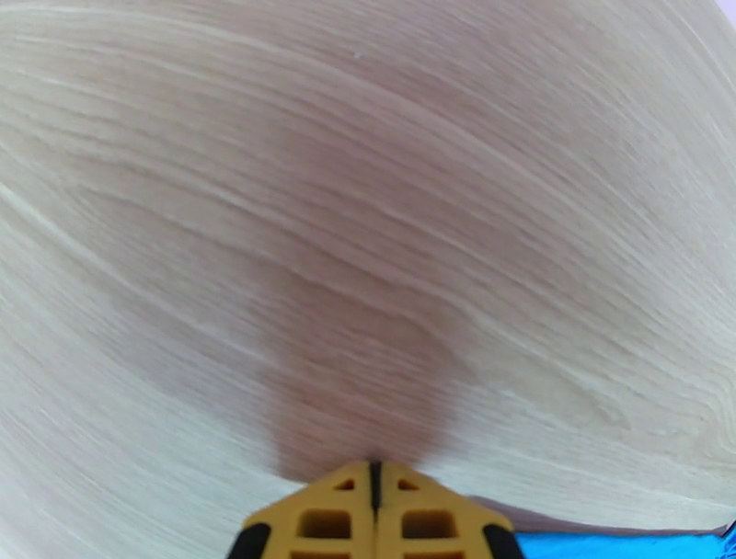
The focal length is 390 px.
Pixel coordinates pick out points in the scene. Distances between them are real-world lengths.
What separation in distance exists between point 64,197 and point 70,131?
0.055 feet

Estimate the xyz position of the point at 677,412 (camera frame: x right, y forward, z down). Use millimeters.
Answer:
(113, 101, 46)

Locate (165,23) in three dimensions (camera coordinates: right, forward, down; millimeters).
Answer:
(-48, 61, -61)

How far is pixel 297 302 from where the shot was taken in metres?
0.08

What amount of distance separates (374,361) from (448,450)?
3.2 centimetres

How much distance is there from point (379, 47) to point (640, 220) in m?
0.08

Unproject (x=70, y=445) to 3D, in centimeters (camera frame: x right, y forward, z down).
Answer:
(-9.6, 8.3, 5.0)

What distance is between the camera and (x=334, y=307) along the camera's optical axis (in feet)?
0.26

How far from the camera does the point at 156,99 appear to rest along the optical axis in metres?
0.07

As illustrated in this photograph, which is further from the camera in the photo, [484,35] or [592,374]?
[592,374]

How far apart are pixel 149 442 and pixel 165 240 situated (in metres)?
0.06

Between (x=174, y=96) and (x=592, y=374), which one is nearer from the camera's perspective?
(x=174, y=96)

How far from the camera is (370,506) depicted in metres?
0.07

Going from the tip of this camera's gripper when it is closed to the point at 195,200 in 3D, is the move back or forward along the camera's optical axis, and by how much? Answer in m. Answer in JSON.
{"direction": "back", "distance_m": 0.018}

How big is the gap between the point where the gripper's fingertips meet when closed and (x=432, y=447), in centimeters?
1.5

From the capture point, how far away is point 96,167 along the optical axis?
6.8 centimetres

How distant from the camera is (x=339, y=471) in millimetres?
82

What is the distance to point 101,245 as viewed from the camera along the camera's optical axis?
0.07 m

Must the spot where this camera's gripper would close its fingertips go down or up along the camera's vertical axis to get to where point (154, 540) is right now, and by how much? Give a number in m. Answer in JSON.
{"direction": "down", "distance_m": 0.040}

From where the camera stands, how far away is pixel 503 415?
9.1 centimetres

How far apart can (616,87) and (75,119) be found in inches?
5.39

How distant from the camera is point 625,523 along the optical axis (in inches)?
4.50

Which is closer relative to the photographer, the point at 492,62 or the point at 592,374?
the point at 492,62

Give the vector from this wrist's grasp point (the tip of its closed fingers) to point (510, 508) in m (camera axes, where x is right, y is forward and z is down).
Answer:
(0.040, 0.010, 0.021)

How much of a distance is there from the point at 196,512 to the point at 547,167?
13.2cm
